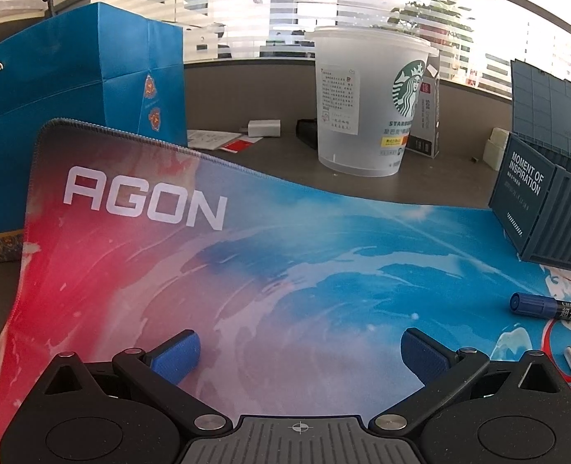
Measured point to point, the spot at pixel <551, 183> and the mat at pixel <259, 261> are two hundred forty-eight millimetres apart.
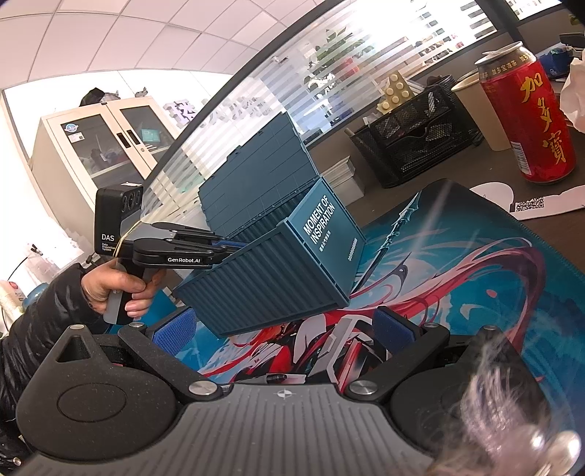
Measured point to point, the spot at pixel <121, 412> and the printed mat at pixel <457, 264> are two hundred fourteen millimetres apart.
